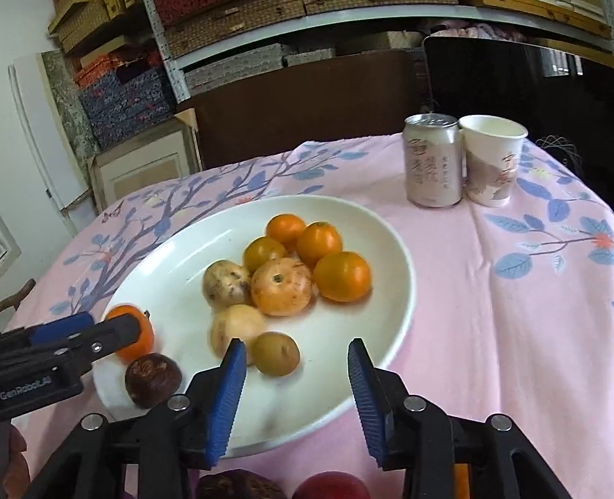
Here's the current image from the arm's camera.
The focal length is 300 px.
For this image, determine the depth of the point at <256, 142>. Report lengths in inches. ~42 in
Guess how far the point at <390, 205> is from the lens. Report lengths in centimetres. ~32 cm
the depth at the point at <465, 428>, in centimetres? ~6 cm
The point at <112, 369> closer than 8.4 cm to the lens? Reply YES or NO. NO
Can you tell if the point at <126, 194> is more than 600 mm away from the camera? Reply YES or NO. YES
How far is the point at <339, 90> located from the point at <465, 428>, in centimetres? ~106 cm
